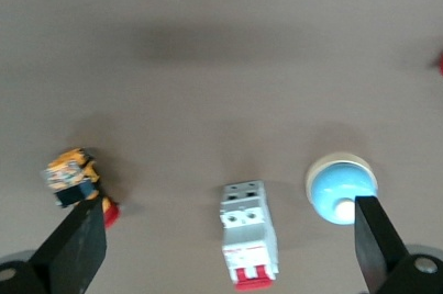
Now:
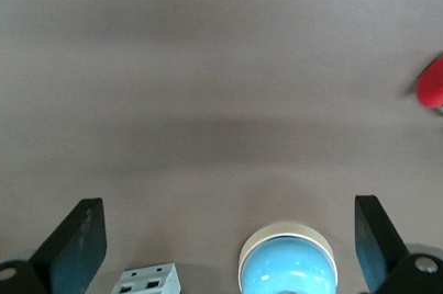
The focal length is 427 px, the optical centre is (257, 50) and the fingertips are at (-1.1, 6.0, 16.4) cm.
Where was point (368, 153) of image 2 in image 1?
[401, 106]
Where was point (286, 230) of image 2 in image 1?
[340, 158]
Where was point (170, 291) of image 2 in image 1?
[263, 199]
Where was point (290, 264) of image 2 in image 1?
[345, 180]
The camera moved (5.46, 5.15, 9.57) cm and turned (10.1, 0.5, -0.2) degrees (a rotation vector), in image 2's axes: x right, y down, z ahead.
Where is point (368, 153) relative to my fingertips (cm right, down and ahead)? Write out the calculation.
Same point in image 1: (401, 106)
Lens distortion: small
Without the rotation = (401, 106) rotated by (-10.1, -0.5, 0.2) degrees = (402, 185)
Parallax in x = 402 - 368 = 34 px
Pixels from centre = 402 - 257 = 145 px
Depth = (focal length * move right - pixels from centre * move ahead) / parallax = (427 * 5.46 - 145 * 9.57) / 34 = (2331.42 - 1387.65) / 34 = 943.77 / 34 = 27.8 cm
Right of the camera = (x - centre x) * depth / focal length = (368 - 257) * 27.8 / 427 = 7.2 cm
Down from the camera = (y - centre y) * depth / focal length = (153 - 50) * 27.8 / 427 = 6.7 cm
From the fingertips = (right, down, depth) - fingertips = (7.2, 6.7, 27.8) - (-1.1, 6.0, 16.4) = (8.3, 0.7, 11.4) cm
Would the fingertips close on that exact spot? no
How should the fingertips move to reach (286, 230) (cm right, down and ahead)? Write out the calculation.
Same point in image 1: (340, 158)
Lens distortion: small
Without the rotation = (340, 158) rotated by (-10.1, -0.5, 0.2) degrees = (341, 243)
Parallax in x = 341 - 286 = 55 px
Pixels from centre = 341 - 257 = 84 px
Depth = (focal length * move right - pixels from centre * move ahead) / parallax = (427 * 5.46 - 84 * 9.57) / 55 = (2331.42 - 803.88) / 55 = 1527.54 / 55 = 27.8 cm
Right of the camera ~ 1.9 cm
Down from the camera ~ 11.9 cm
From the fingertips = (right, down, depth) - fingertips = (1.9, 11.9, 27.8) - (-1.1, 6.0, 16.4) = (3.0, 5.9, 11.4) cm
Would the fingertips close on that exact spot? no
